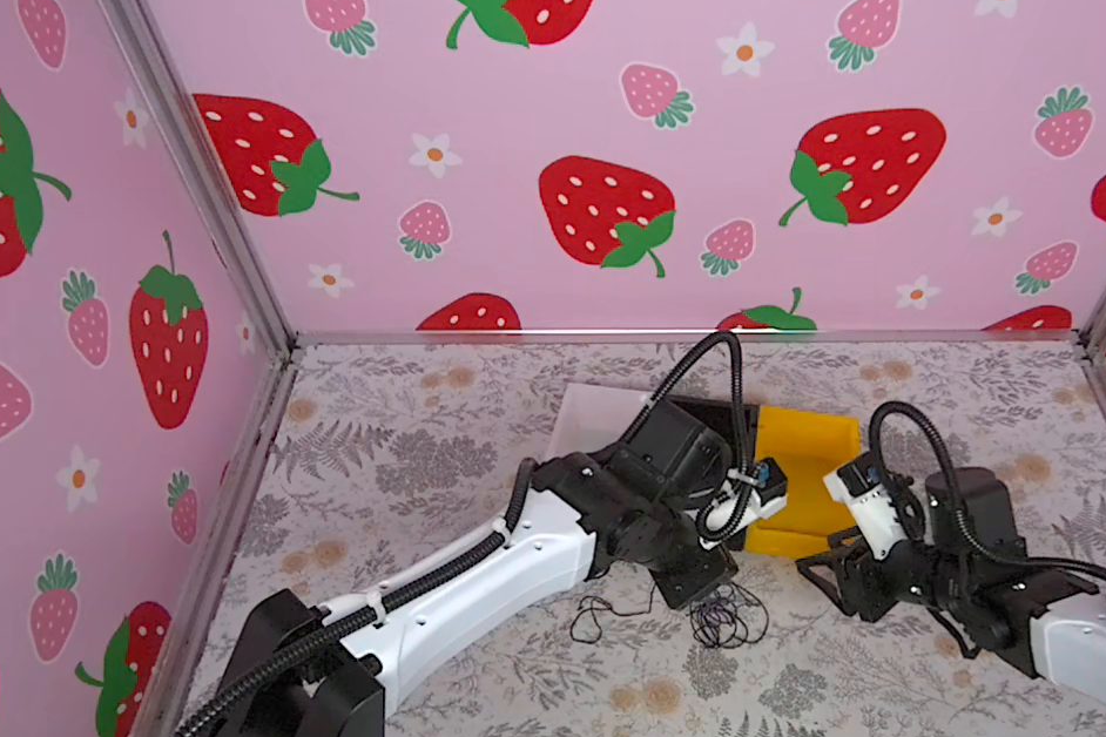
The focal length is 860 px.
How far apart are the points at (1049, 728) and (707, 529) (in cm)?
45.5
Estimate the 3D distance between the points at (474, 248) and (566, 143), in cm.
20.3
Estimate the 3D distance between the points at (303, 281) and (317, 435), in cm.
22.9
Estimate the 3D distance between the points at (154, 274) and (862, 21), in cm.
83.5
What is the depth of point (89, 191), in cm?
82.2
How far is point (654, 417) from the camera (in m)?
0.67
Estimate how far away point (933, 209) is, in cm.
110.8
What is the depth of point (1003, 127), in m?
1.03
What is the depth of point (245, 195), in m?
1.09
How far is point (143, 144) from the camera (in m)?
0.95
